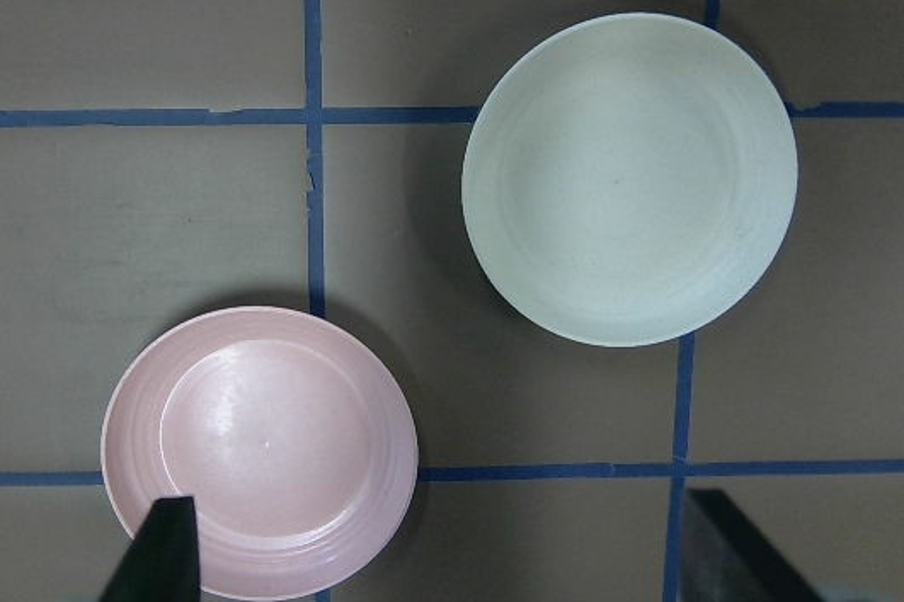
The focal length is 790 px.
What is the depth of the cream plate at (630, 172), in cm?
47.6
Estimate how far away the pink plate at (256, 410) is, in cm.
52.4
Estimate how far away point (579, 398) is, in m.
0.529
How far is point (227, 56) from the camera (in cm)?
48.7
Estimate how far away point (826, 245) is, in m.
0.509
